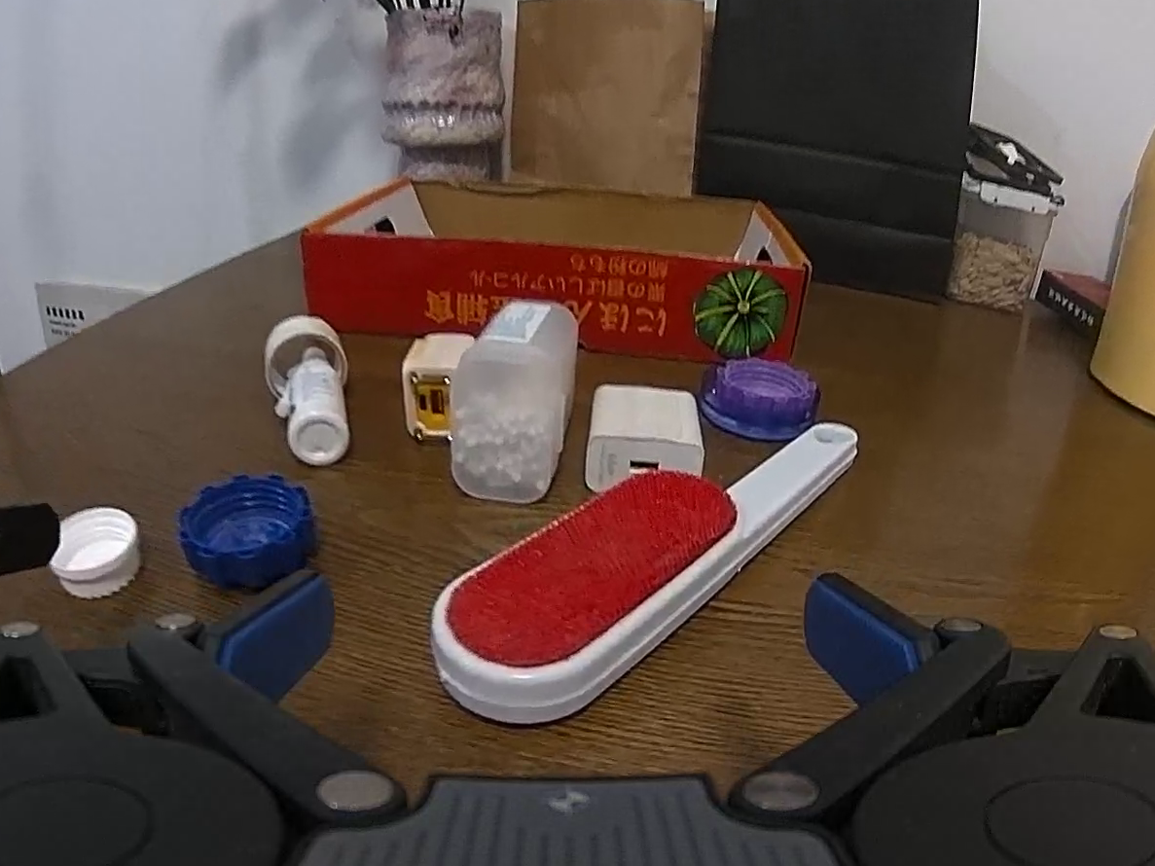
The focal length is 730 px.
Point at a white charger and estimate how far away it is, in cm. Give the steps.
Position in the image: (642, 427)
Endpoints: (589, 438), (702, 438)
Size in pixels = 702 - 589 = 113 px
True size ≈ 4.9 cm
Depth = focal length · true size / size in pixels = 730 · 4.9 / 113 = 31.7 cm
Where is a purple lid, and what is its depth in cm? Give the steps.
Position in the image: (744, 396)
Endpoints: (700, 389), (816, 408)
Size in pixels = √((816 - 700)² + (408 - 389)²) = 118 px
True size ≈ 6.4 cm
Depth = focal length · true size / size in pixels = 730 · 6.4 / 118 = 39.6 cm
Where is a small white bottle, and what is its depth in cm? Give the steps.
Position in the image: (512, 387)
Endpoints: (450, 394), (570, 406)
Size in pixels = √((570 - 450)² + (406 - 394)²) = 121 px
True size ≈ 5.0 cm
Depth = focal length · true size / size in pixels = 730 · 5.0 / 121 = 30.2 cm
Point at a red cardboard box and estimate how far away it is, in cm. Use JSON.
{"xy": [679, 278], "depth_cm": 43.3}
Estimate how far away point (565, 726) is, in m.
0.202
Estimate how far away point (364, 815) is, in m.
0.053
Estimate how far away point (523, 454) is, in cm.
29.6
